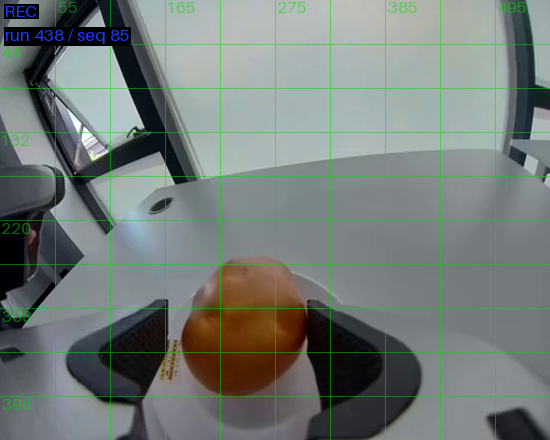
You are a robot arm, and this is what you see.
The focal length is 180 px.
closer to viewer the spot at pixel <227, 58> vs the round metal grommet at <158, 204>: The round metal grommet at <158, 204>
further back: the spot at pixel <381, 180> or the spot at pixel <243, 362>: The spot at pixel <381, 180>
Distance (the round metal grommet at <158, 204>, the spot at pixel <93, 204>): 113 cm
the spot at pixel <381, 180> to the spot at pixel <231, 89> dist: 60 cm
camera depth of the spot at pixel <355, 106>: 61 cm
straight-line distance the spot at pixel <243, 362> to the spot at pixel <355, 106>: 78 cm
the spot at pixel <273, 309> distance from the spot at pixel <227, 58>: 76 cm
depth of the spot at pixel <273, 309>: 8 cm
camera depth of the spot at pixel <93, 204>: 90 cm
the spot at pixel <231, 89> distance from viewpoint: 58 cm
